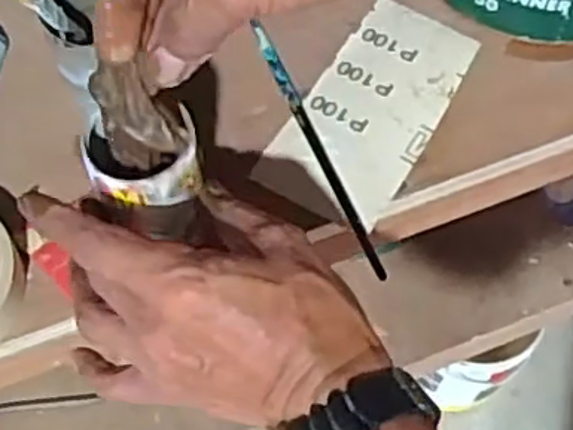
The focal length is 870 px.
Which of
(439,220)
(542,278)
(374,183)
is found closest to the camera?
(374,183)

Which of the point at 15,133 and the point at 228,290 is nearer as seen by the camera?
the point at 228,290

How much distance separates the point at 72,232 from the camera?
1.183 ft

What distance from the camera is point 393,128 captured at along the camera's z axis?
504mm

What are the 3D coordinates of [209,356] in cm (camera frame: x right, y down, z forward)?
(-3.2, 5.8, 35.5)

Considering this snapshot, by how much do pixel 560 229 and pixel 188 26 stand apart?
622 millimetres

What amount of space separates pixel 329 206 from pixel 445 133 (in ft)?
0.279

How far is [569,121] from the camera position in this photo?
51.6cm

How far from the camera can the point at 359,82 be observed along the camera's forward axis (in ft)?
1.696

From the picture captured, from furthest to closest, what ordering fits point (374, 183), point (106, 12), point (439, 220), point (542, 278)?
point (542, 278) → point (439, 220) → point (374, 183) → point (106, 12)

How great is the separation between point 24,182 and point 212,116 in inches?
4.47

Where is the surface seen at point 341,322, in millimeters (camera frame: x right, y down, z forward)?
(22, 44, 352)

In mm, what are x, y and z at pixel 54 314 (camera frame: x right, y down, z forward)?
(-121, 52, 448)

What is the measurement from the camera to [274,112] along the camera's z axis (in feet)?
1.661

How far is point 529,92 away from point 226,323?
271mm

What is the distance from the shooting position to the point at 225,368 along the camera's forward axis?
356 millimetres

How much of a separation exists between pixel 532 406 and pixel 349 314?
914 millimetres

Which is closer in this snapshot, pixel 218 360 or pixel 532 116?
pixel 218 360

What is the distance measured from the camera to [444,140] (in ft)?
1.653

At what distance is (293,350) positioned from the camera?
0.345m

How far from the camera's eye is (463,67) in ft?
1.725

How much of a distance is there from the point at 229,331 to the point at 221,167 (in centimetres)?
15.9

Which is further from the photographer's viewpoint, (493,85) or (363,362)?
(493,85)
